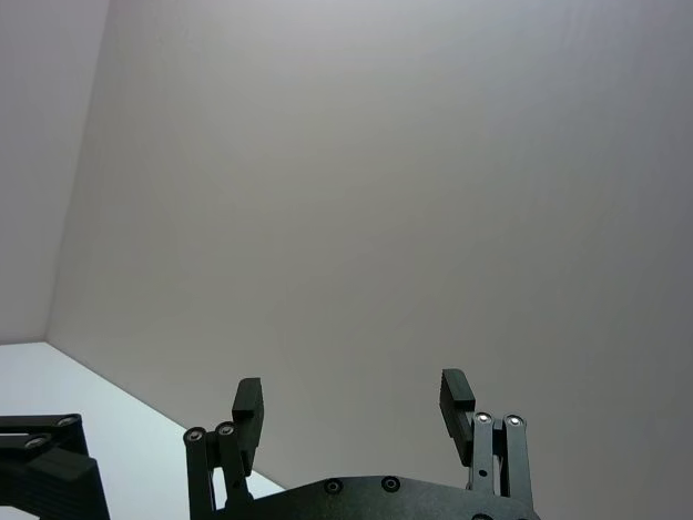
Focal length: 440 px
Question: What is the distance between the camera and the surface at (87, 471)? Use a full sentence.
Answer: In camera coordinates, the surface at (87, 471) has a depth of 10.5 centimeters.

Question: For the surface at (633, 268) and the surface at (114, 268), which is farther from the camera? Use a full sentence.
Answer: In terms of distance to the camera, between the surface at (633, 268) and the surface at (114, 268) the larger belongs to the surface at (114, 268).

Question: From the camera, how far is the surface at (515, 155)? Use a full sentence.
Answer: The depth at the surface at (515, 155) is 42.2 centimeters.

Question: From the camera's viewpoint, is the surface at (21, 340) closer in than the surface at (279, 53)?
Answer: No

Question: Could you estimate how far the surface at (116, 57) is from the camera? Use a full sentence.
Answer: The photo places the surface at (116, 57) at a depth of 73.4 centimeters.

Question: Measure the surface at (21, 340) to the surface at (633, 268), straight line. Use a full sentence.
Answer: The actual distance between the surface at (21, 340) and the surface at (633, 268) is close to 90.9 centimeters.

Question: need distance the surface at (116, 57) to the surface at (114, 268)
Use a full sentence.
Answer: As the crow flies, the surface at (116, 57) to the surface at (114, 268) is 36.4 centimeters.

